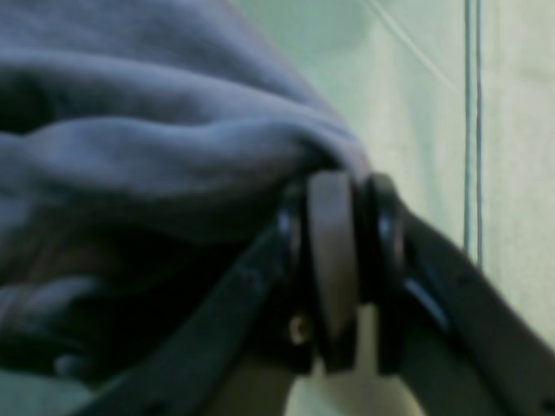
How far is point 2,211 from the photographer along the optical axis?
17.2 centimetres

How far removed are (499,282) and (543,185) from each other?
5.2 cm

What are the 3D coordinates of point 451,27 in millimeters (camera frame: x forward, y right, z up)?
(229, 86, 89)

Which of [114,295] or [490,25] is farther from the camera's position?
[490,25]

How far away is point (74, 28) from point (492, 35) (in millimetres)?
184

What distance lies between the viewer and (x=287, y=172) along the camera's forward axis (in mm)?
131

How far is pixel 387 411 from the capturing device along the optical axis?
0.18m

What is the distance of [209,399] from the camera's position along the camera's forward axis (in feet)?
0.20

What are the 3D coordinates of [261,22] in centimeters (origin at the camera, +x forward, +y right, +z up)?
(23.4, -0.6, 8.6)

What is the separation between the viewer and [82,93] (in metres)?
0.17

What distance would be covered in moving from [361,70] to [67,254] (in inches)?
5.71

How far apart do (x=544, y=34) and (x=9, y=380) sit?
276 millimetres

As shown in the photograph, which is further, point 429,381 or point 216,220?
point 216,220

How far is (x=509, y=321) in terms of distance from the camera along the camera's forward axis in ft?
0.22

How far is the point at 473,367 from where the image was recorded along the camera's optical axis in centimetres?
6.1

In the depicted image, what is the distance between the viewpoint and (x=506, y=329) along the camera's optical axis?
0.07 meters

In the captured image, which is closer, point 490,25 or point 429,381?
point 429,381
